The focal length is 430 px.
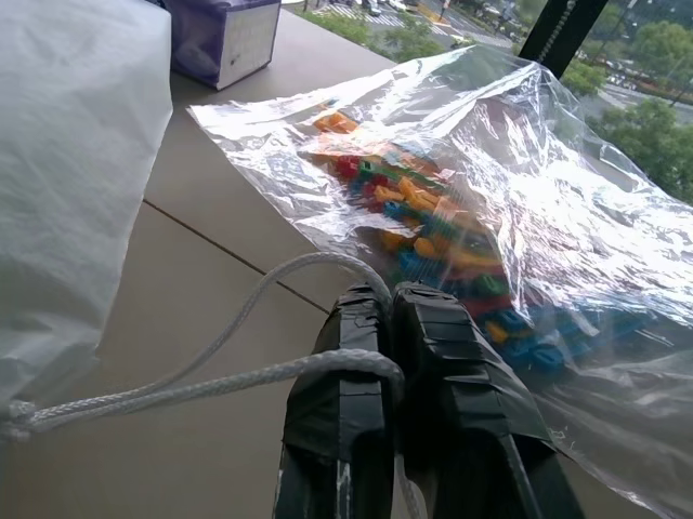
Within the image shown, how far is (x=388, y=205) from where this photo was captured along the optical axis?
23.5 centimetres

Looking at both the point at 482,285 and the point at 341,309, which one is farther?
the point at 482,285

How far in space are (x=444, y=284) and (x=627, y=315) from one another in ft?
0.301

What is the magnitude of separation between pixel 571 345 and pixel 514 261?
46 mm

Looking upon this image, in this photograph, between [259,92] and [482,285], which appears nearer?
[482,285]

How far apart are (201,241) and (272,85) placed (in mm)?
199

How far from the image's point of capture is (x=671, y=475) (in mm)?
175

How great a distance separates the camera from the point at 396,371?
0.065 metres

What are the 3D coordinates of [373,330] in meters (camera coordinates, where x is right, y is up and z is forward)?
(0.005, -0.012, 0.071)

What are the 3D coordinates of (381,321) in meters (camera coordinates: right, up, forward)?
(0.007, -0.011, 0.077)

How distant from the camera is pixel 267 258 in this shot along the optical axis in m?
0.235

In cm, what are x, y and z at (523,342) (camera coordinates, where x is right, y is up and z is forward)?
(8.3, -3.7, 19.2)

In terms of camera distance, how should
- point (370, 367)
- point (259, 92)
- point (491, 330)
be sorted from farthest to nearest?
point (259, 92) > point (491, 330) > point (370, 367)

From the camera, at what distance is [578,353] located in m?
0.196

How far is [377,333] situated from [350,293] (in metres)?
0.021

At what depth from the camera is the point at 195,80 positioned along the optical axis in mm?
335

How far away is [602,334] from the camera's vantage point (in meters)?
0.201

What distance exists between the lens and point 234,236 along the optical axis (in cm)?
24.2

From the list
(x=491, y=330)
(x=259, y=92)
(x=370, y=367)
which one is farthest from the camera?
(x=259, y=92)

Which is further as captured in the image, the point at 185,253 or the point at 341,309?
the point at 185,253

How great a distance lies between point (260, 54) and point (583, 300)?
32.1cm

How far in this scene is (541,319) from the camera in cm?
19.5

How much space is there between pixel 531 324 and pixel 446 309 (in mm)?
136
